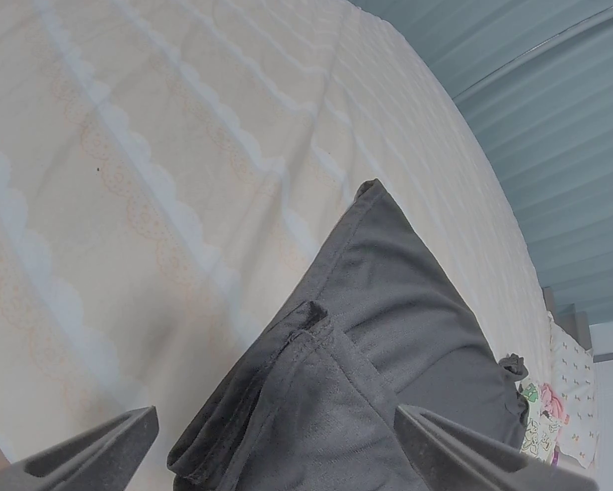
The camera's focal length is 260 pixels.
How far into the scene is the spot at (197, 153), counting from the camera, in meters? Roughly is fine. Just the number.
0.16
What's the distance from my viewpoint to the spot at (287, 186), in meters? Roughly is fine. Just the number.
0.20
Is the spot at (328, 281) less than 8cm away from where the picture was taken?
No
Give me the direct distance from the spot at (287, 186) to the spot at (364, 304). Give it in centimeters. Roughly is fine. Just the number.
11
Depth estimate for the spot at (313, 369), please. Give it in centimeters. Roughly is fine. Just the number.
14
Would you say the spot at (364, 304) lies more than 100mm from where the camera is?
Yes
